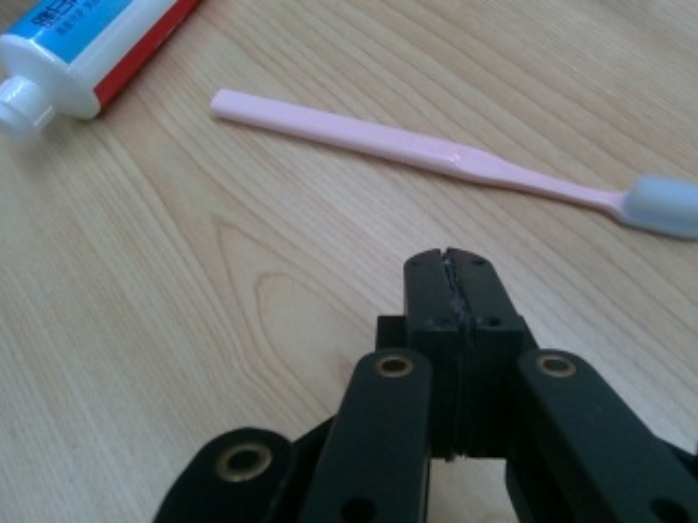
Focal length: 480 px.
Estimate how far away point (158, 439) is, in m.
0.139
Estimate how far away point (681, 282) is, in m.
0.150
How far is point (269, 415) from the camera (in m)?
0.140
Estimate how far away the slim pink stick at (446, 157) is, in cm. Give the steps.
True size ≈ 15.8 cm
Endpoints: (215, 98), (621, 202)
Size in pixels = √((621 − 215)² + (202 − 98)²) = 419 px
Distance = focal length × true size / size in pixels = 480 × 15.8 / 419 = 18.1 cm
